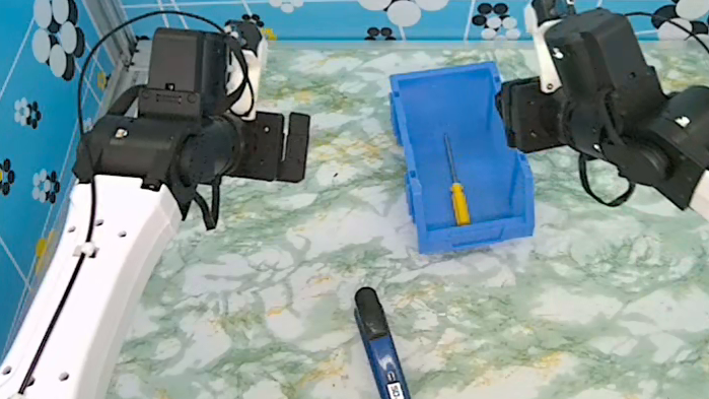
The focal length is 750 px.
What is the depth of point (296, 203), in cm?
103.7
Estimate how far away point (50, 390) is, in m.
0.422
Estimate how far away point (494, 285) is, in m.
0.956
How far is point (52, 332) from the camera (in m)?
0.443
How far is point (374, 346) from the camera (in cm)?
86.5
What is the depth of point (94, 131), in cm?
53.5
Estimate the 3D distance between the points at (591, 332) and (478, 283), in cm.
15.2
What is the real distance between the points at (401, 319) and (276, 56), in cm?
51.3
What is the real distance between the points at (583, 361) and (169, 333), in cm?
50.8
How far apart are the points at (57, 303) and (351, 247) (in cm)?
56.0
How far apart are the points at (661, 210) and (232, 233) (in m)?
0.588
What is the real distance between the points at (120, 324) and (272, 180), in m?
0.241
